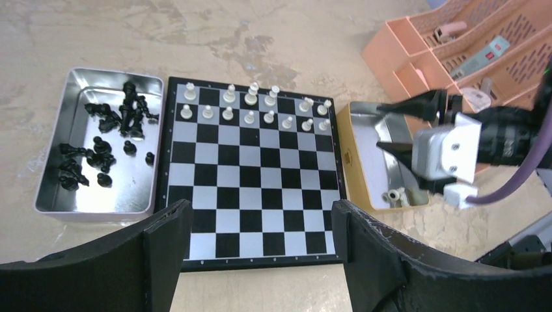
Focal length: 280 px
Is the metal tray near (121, 203) sitting left or right of the fingertips? -> left
Looking at this frame, how far are the fingertips from the board near (256, 171), in cm? No need to be exact. -> 27cm
Approach-axis distance from fingertips to the metal tray near (121, 203), please. (Unit: cm) No need to be exact. -> 12cm
